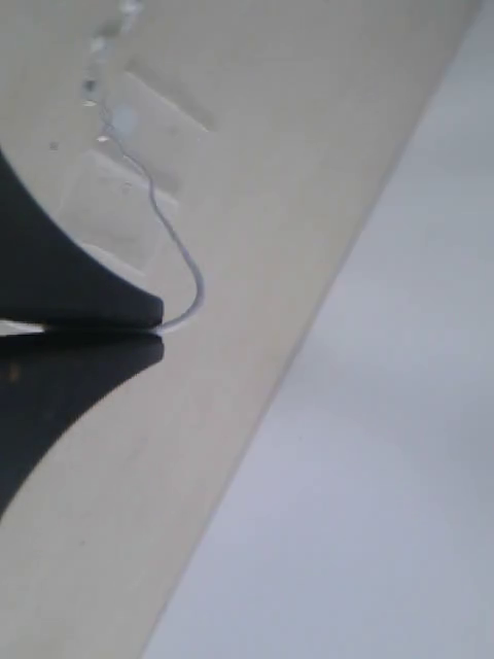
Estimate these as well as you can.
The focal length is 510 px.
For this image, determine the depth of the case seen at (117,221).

56 cm.

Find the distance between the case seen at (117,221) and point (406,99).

Looks like 48 cm.

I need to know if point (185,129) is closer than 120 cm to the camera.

Yes

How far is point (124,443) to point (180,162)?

approx 33 cm

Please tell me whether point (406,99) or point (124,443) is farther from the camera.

Looks like point (406,99).

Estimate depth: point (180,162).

Point (180,162) sits about 59 cm away.

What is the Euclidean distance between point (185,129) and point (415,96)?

roughly 39 cm

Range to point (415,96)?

It's roughly 78 cm from the lens.

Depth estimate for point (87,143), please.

That's 54 cm.

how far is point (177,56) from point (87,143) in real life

Best guess: 15 cm.

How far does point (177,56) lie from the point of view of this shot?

It's roughly 57 cm from the lens.

